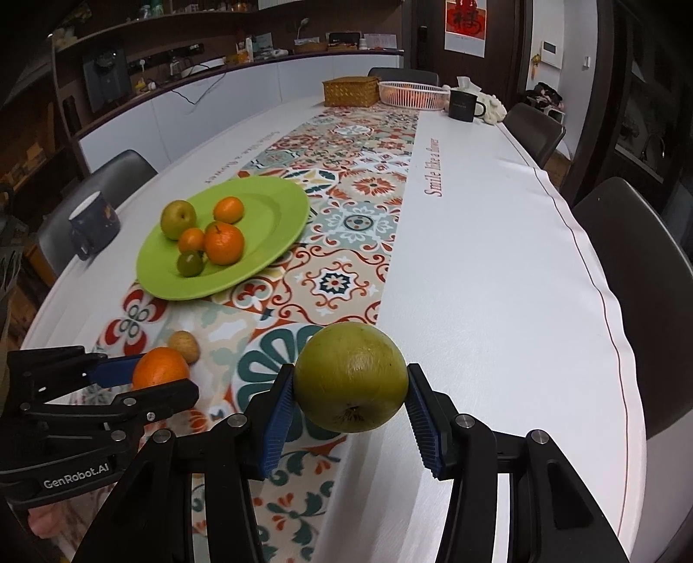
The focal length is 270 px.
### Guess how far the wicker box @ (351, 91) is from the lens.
It's about 670 millimeters away.

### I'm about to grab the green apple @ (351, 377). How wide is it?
47 millimeters, roughly.

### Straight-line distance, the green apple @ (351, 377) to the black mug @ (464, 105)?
852 millimeters or so.

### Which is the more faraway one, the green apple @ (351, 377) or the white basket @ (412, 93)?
Looks like the white basket.

